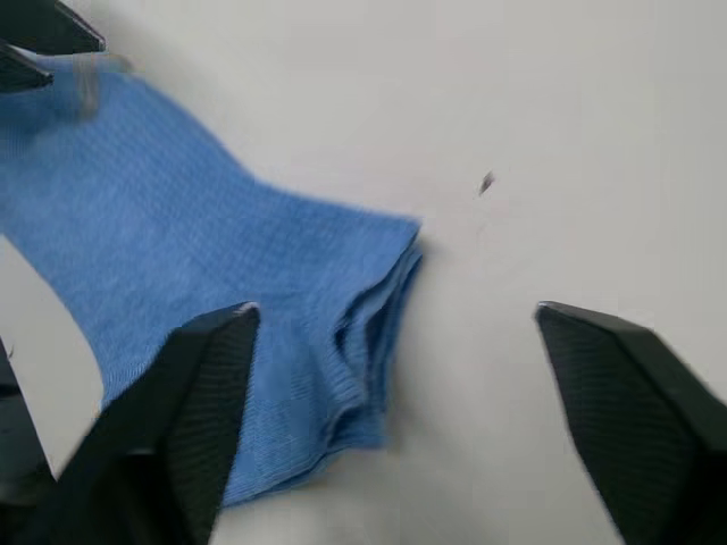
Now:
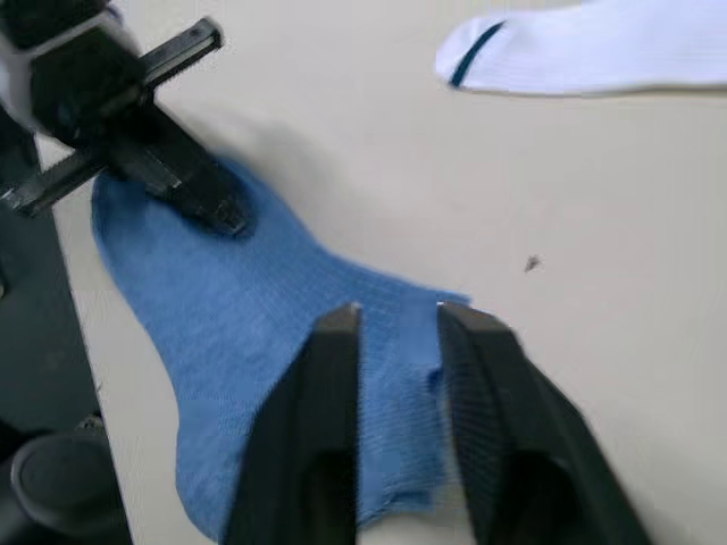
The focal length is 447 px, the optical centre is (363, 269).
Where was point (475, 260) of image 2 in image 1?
[425, 181]
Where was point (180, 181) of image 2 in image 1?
moved
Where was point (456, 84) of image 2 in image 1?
out of view
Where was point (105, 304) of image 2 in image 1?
[0, 259]
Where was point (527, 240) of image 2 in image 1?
[481, 155]
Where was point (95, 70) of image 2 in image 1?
out of view
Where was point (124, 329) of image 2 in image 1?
[27, 286]
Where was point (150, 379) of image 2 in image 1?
[65, 341]
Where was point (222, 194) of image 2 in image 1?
moved
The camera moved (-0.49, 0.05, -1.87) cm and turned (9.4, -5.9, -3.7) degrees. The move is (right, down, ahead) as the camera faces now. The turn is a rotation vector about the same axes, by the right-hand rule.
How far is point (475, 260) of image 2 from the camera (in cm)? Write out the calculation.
Same point in image 1: (425, 181)
Lens distortion: small
Without the rotation = (425, 181) rotated by (-9.4, 5.9, 3.7) degrees = (475, 260)
Disparity in x = 475 - 475 = 0 px, too small to triangulate
Depth ~ 16.7 cm
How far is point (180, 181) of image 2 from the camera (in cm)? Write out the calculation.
Same point in image 1: it moved, so can't triangulate
Depth ~ 18.6 cm
